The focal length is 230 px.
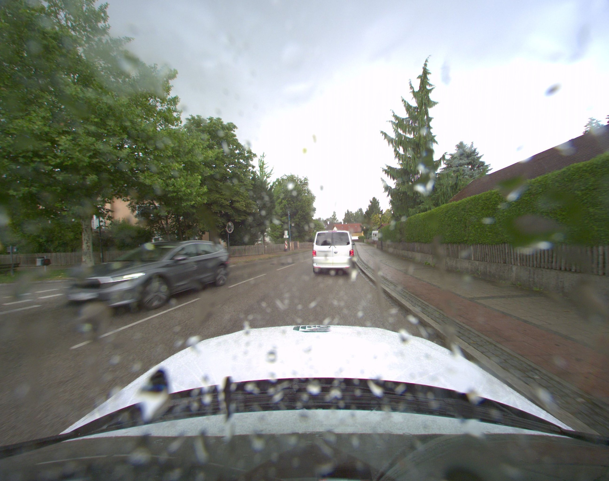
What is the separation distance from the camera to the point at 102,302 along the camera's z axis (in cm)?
526

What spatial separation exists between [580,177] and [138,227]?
24775 mm

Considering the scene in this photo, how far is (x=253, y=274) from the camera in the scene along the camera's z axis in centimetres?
1048

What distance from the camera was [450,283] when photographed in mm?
6575

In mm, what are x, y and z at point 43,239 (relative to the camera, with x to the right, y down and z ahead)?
(-17439, 27, 14985)

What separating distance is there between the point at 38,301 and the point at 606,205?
43.1 feet

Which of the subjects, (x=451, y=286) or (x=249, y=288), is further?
(x=249, y=288)

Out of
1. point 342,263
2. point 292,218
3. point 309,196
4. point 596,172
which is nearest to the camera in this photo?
point 596,172

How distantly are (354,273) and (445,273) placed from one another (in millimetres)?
3333

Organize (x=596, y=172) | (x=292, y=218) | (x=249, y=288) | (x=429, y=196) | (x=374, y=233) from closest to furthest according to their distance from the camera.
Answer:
(x=596, y=172) < (x=249, y=288) < (x=429, y=196) < (x=292, y=218) < (x=374, y=233)

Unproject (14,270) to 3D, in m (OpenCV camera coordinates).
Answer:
(-16.02, 1.69, 12.41)

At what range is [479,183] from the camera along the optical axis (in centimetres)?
1321

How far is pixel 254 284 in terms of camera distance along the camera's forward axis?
8.08m

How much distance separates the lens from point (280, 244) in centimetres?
3056

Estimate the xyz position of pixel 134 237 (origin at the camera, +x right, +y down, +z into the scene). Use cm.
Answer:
(-1384, -16, 1807)

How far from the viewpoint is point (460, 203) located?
8324 millimetres

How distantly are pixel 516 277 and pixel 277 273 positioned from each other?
8.38 metres

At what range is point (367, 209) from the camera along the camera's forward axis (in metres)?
55.8

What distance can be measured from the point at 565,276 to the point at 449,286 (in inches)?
85.0

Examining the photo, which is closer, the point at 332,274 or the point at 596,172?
the point at 596,172

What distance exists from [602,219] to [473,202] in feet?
11.7

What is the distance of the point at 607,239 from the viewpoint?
158 inches

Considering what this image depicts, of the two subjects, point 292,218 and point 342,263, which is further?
point 292,218
